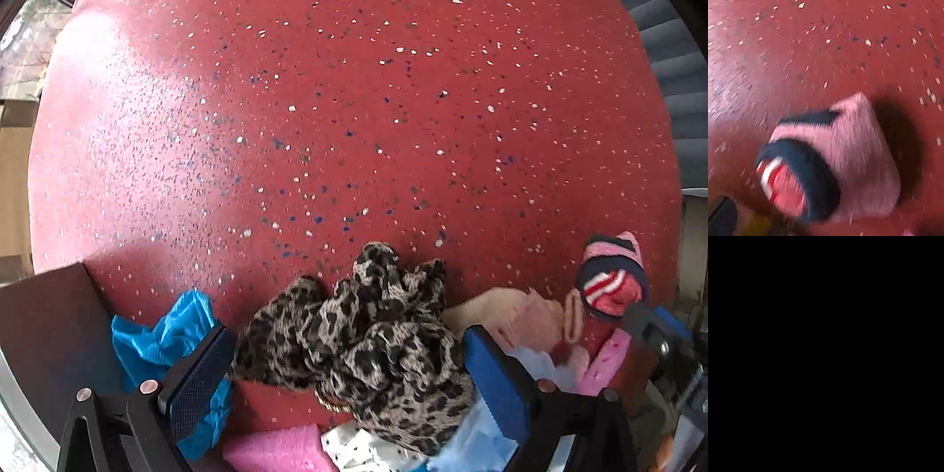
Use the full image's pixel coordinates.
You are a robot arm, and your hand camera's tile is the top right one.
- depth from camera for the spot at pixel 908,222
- 14.3 cm
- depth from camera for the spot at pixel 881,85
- 14.5 cm
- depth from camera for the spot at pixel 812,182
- 11.7 cm
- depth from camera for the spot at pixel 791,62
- 15.7 cm
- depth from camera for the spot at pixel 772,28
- 15.9 cm
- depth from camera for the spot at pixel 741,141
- 16.5 cm
